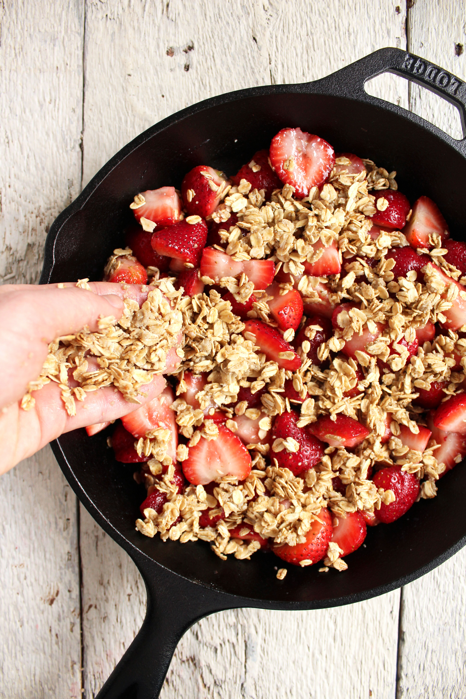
Is the red strawberry at 154,419 more than 0.78 m from where the picture was taken? (Y/N)
N
How far off is the surface at 21,244 from the surface at 333,238 (metres)?
0.218
Depth to the surface at 21,244, please. Give it in metres.
0.471
Distance of the surface at 288,377 from camera < 0.6 m? (Y/N)
Y
What's the straight distance from the red strawberry at 154,419 over to the surface at 288,377 (metres)?
0.089
Report the depth value at the surface at 291,400. Give it in metres.
0.432
